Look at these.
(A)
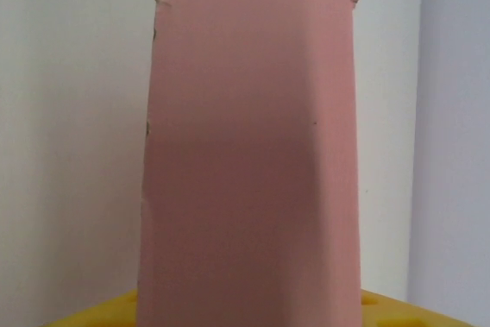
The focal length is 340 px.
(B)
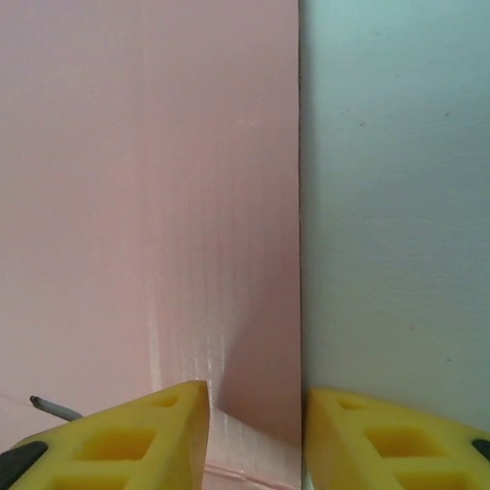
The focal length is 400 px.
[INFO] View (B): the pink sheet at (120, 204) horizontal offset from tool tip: 3.9cm left
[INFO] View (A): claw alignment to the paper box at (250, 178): 0.1cm left / 4.5cm up
